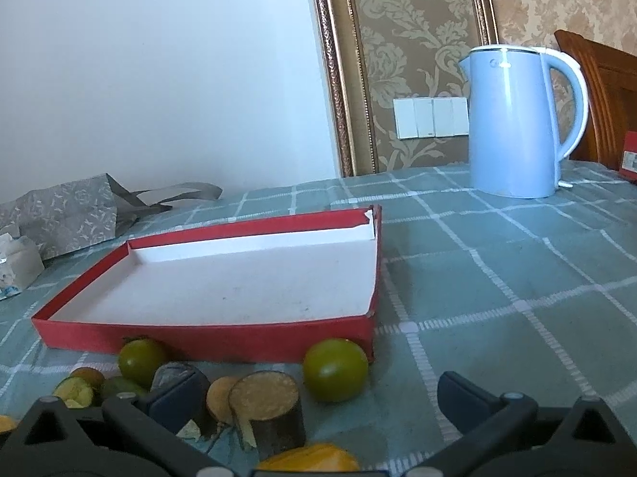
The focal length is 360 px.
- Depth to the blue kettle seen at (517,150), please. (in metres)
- roughly 0.437 metres
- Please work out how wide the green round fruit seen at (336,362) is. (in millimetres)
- roughly 34 millimetres
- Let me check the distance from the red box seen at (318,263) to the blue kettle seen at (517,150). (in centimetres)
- roughly 35.2 centimetres
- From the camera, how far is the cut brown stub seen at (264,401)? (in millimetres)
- roughly 157 millimetres
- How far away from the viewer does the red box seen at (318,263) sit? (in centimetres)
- roughly 34.2 centimetres
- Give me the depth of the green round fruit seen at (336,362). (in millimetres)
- roughly 179 millimetres
